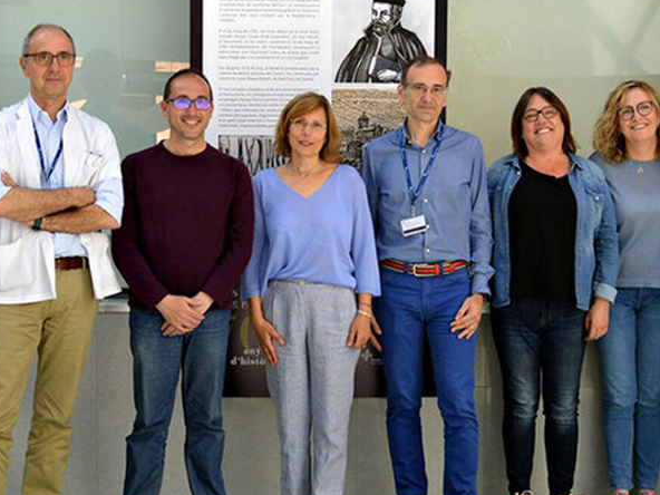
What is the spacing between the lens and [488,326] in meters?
4.57

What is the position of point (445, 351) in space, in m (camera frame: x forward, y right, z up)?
(4.07, 0.48, -0.43)

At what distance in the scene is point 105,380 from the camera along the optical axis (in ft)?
15.1

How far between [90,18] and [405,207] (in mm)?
2062

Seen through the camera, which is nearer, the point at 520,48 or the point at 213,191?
the point at 213,191

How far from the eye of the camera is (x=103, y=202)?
12.3 feet

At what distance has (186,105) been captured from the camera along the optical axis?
391 cm

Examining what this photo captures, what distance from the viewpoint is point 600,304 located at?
13.8 ft

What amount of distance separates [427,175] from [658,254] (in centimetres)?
109

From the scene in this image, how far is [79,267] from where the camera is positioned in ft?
12.5

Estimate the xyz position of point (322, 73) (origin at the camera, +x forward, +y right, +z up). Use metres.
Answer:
(4.73, -0.03, 0.84)

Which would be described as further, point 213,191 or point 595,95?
point 595,95

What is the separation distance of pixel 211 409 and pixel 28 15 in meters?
2.37

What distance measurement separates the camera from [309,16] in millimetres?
4722

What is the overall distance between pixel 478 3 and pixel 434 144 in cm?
123

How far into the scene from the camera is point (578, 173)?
418cm

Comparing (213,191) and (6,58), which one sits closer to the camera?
(213,191)

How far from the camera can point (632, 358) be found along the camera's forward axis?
4309mm

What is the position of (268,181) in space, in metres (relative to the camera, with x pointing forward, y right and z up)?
(4.13, -0.26, 0.28)

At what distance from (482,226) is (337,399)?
94 cm

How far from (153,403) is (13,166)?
1.05m
